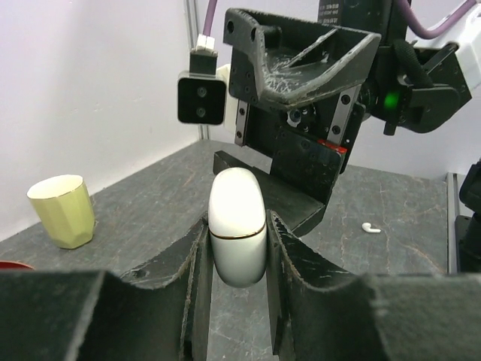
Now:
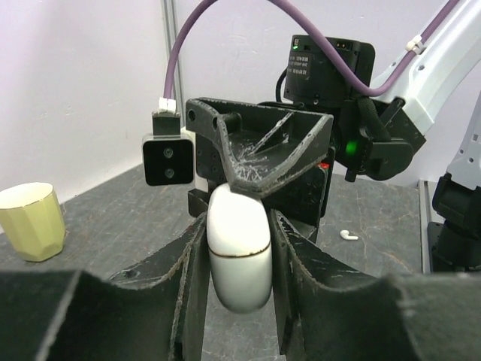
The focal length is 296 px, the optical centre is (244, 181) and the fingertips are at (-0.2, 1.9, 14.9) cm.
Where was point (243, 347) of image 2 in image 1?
[261, 335]
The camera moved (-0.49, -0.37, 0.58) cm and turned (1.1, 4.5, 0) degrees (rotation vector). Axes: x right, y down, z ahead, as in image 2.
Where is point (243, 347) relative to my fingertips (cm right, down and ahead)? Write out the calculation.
Same point in image 1: (261, 335)
Lens distortion: small
Corrected for the turn = (261, 335) rotated by (-1.1, -4.5, 0) degrees = (238, 342)
Parallax in x = 238 − 243 = -5 px, too small to triangulate
Estimated depth ≈ 34.8 cm
Right of the camera ≈ -0.2 cm
Down from the camera ≈ 19.8 cm
Offset = (right, down, depth) − fingertips = (-0.2, 19.8, 34.8) − (-0.2, 1.9, 14.9) = (0.0, 17.9, 19.9) cm
Between the fingers? no
